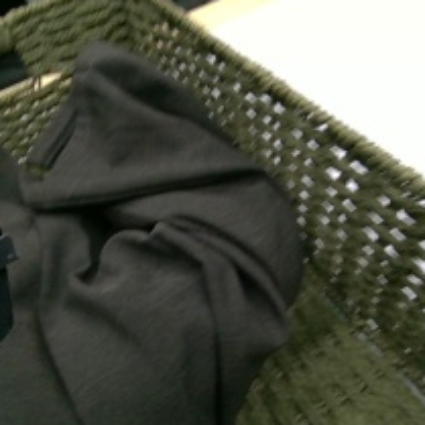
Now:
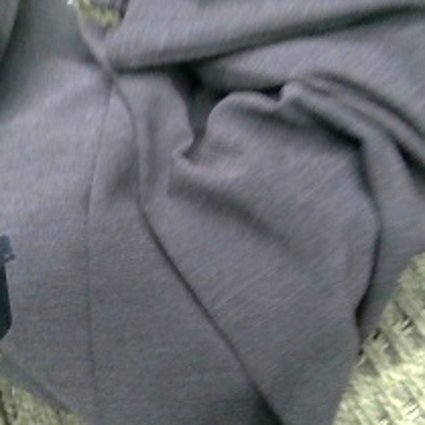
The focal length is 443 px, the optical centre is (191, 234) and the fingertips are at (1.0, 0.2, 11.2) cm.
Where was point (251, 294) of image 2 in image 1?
[106, 384]
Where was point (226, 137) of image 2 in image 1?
[111, 262]
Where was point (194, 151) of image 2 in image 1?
[91, 275]
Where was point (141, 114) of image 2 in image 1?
[49, 243]
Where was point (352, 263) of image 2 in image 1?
[192, 360]
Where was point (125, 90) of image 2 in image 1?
[40, 225]
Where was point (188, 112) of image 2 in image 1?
[90, 244]
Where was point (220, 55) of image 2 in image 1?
[117, 202]
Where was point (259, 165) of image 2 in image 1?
[127, 282]
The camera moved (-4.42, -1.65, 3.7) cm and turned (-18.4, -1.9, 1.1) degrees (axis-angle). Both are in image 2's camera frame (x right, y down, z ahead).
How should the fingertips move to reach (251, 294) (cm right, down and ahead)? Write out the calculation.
Match in image 1: (106, 384)
Lens distortion: small
Without the rotation = (106, 384) rotated by (18.4, 1.9, -1.1) degrees = (127, 237)
Parallax in x = 127 − 251 = -124 px
Pixels from centre = 127 − 191 = -64 px
Depth = (focal length × move right − pixels from centre × move ahead) / parallax = (443 × (-4.42) − (-64) × 3.7) / (-124) = (-1958.06 − (-236.8)) / (-124) = -1721.26 / (-124) = 13.9 cm
Right of the camera = (x − centre x) × depth / focal length = (251 − 191) × 13.9 / 443 = 1.9 cm
Down from the camera = (y − centre y) × depth / focal length = (294 − 234) × 13.9 / 443 = 1.9 cm
From the fingertips = (right, down, depth) − fingertips = (1.9, 1.9, 13.9) − (1.0, 0.2, 11.2) = (0.9, 1.7, 2.7) cm
Would closing now pinch that exact spot? no
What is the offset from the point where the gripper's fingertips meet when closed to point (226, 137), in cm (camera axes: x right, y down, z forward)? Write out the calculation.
Match in image 1: (111, 262)
Lens distortion: small
Without the rotation = (111, 262) rotated by (18.4, 1.9, -1.1) degrees = (123, 119)
Parallax in x = 123 − 226 = -103 px
Pixels from centre = 123 − 191 = -68 px
Depth = (focal length × move right − pixels from centre × move ahead) / parallax = (443 × (-4.42) − (-68) × 3.7) / (-103) = (-1958.06 − (-251.6)) / (-103) = -1706.46 / (-103) = 16.6 cm
Right of the camera = (x − centre x) × depth / focal length = (226 − 191) × 16.6 / 443 = 1.3 cm
Down from the camera = (y − centre y) × depth / focal length = (137 − 234) × 16.6 / 443 = -3.6 cm
From the fingertips = (right, down, depth) − fingertips = (1.3, -3.6, 16.6) − (1.0, 0.2, 11.2) = (0.3, -3.8, 5.4) cm
Would closing now pinch that exact spot? no
